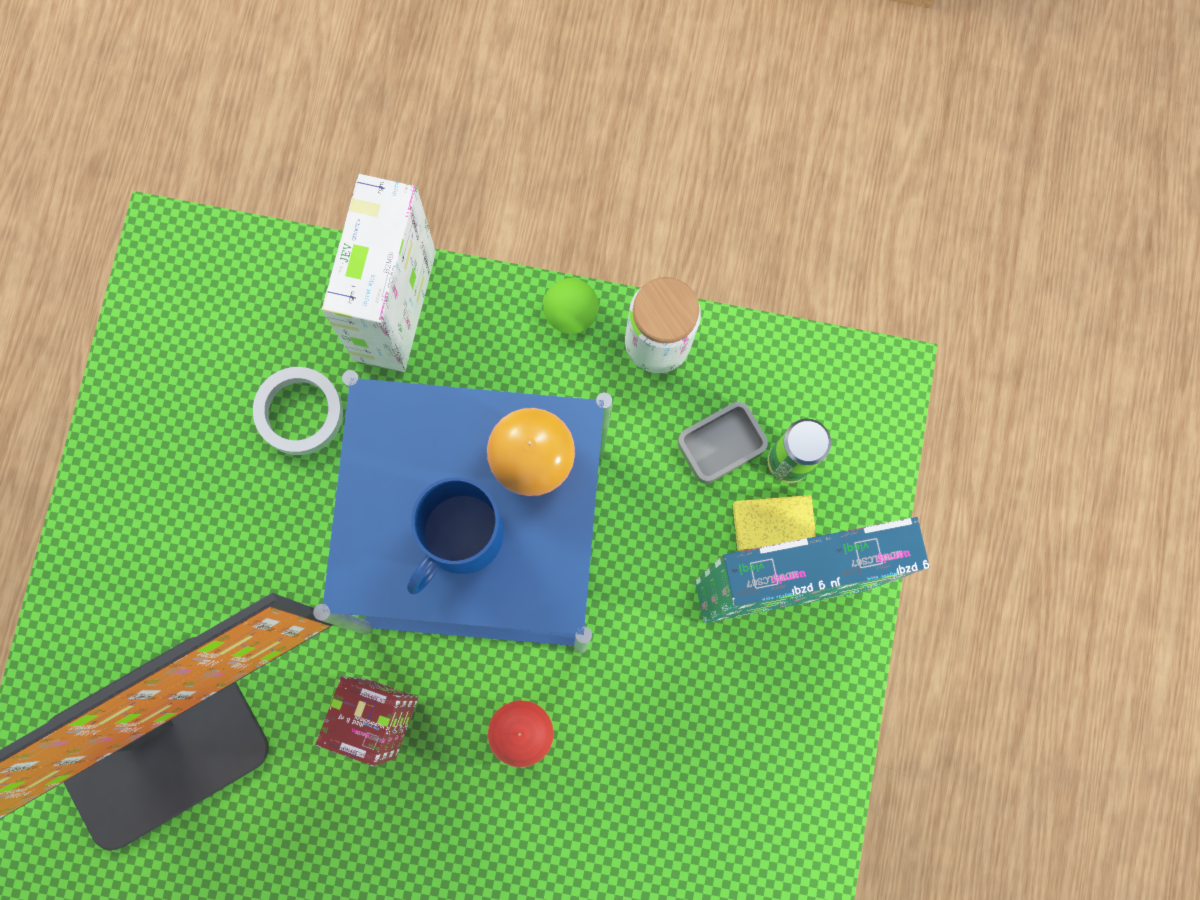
Need to know if the box near x=810, y=569 is further from the camera than the spot at x=500, y=385.
(A) Yes (B) No
=> (B)
Find the distance between the tray near x=722, y=442 and the camera.
(A) 0.92 meters (B) 1.66 meters
=> (B)
Quick one: depth of the mug near x=454, y=529?
(A) 1.34 meters (B) 2.58 meters (C) 4.97 meters
=> (A)
